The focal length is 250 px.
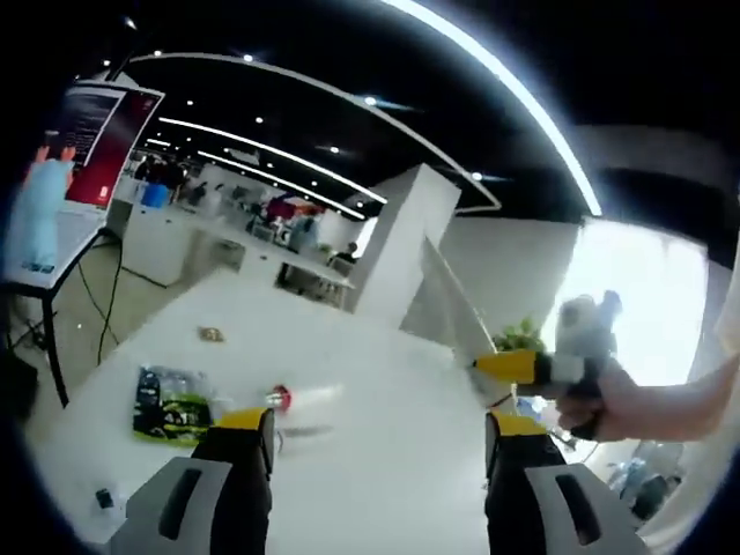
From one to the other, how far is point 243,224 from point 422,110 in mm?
3984

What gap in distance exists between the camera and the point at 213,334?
1.487 feet

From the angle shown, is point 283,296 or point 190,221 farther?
point 190,221

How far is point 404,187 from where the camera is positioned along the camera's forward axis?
2.859m

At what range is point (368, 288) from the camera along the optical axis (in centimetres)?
285.7

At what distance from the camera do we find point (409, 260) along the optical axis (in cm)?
294.4

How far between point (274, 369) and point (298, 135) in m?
4.180

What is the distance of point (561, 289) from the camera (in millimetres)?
2078

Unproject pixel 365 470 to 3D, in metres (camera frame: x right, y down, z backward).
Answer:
(-0.023, 0.252, -0.305)

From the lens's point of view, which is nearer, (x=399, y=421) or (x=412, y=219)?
(x=399, y=421)

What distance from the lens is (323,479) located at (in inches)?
10.07

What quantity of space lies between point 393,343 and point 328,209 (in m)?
4.913

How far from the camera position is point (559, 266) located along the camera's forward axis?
2162mm

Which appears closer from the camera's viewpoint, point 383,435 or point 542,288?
point 383,435

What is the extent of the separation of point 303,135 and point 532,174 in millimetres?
3425

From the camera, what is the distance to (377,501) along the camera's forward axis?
0.819 ft

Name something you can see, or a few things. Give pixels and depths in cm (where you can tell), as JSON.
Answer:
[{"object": "red cap", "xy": [283, 397], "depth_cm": 34.8}, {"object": "dark green-and-black packet", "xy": [168, 405]}]

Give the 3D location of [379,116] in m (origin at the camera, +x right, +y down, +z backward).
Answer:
(-0.016, -1.953, -2.031)
